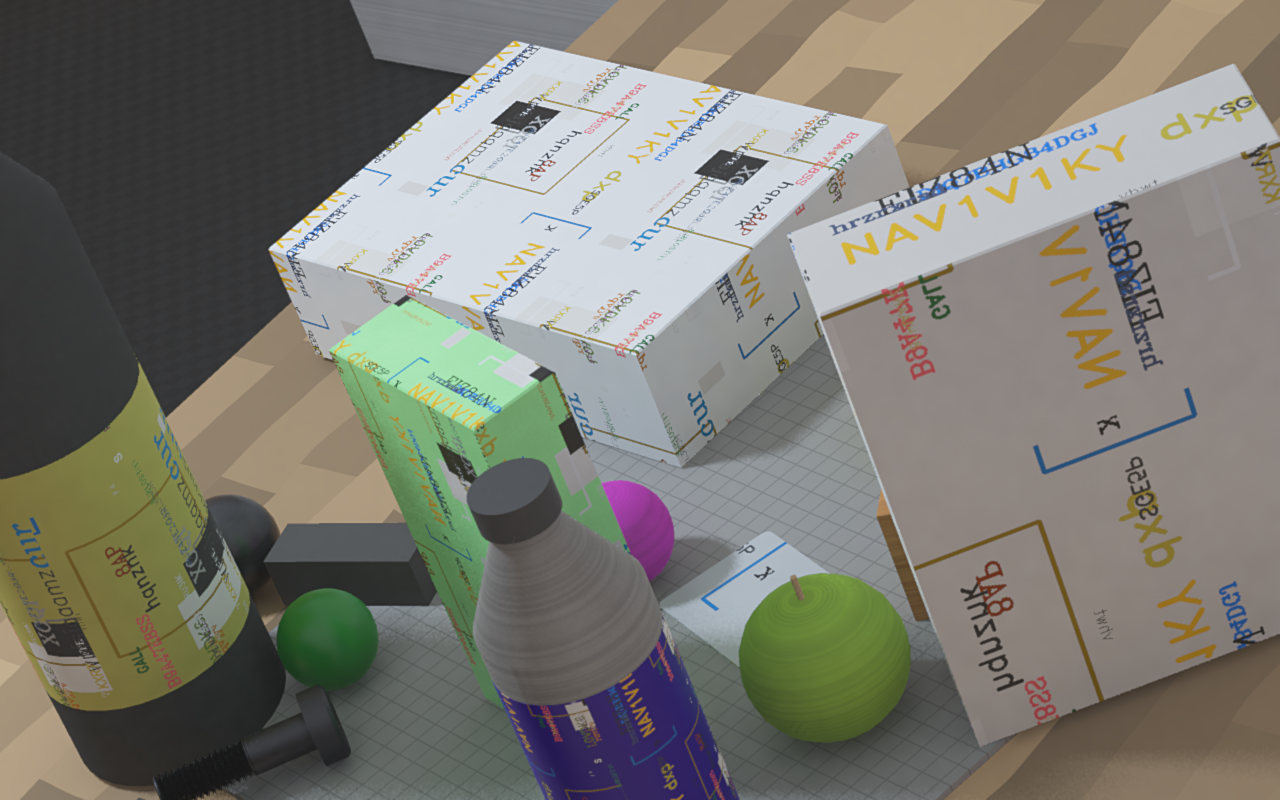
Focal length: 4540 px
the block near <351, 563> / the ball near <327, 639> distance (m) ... 0.06
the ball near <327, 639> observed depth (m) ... 1.75
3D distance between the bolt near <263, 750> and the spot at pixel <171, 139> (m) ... 2.12
